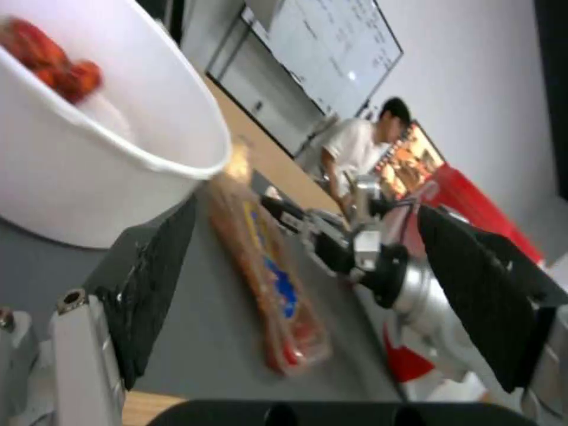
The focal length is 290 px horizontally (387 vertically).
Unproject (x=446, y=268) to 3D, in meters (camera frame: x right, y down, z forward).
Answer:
(0.059, 0.015, 0.104)

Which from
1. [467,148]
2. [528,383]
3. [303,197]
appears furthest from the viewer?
[467,148]

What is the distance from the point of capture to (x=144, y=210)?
0.723 feet

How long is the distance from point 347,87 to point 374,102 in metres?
0.387

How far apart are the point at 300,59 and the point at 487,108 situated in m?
2.747

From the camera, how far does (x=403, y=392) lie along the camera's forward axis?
0.477 metres

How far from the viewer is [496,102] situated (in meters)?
3.826

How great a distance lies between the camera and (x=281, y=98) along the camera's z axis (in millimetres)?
3191

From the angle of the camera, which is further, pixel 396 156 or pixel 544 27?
pixel 544 27

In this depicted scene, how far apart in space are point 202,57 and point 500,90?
377.1 cm

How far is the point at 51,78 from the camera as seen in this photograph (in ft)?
0.804

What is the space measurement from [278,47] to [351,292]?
8.376ft

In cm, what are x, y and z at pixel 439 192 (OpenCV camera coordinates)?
(26.4, -2.8, 48.5)

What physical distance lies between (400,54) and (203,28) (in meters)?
2.108

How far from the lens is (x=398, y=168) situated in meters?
1.619

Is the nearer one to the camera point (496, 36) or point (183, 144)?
point (183, 144)

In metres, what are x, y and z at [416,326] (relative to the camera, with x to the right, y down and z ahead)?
(0.163, 0.104, 0.350)

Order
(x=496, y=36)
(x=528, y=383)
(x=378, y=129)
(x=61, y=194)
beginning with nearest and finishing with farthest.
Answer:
(x=528, y=383) → (x=61, y=194) → (x=378, y=129) → (x=496, y=36)

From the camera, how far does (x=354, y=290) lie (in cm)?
60.1

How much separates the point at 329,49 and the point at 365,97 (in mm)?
682

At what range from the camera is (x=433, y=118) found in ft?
12.166

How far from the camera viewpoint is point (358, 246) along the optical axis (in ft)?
1.081
